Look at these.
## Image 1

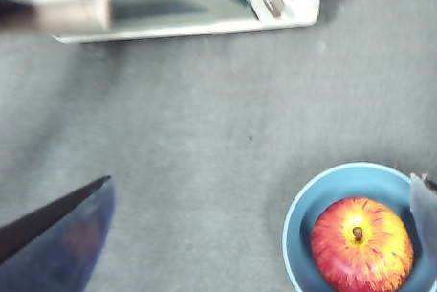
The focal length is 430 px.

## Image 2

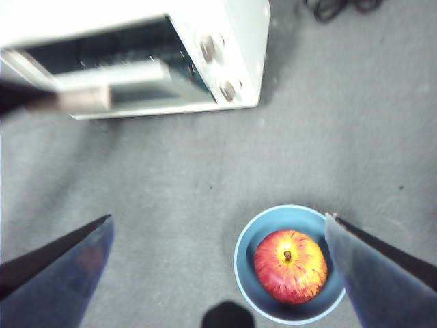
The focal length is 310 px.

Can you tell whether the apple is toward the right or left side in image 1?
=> right
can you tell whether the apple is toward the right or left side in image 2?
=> right
